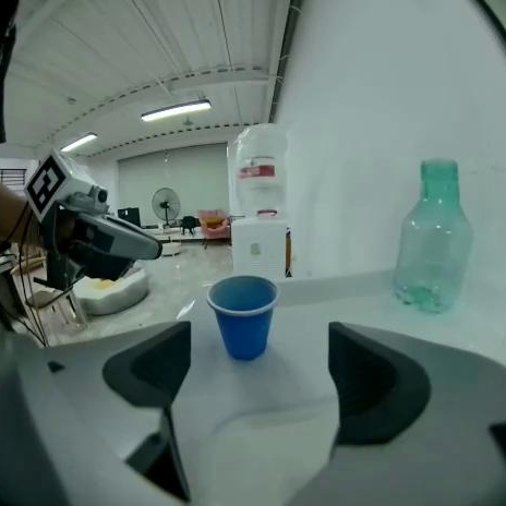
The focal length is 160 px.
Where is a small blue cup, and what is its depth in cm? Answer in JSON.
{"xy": [243, 313], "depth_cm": 13.5}
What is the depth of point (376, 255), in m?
0.498
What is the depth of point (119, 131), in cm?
272.3
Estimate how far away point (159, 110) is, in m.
2.044
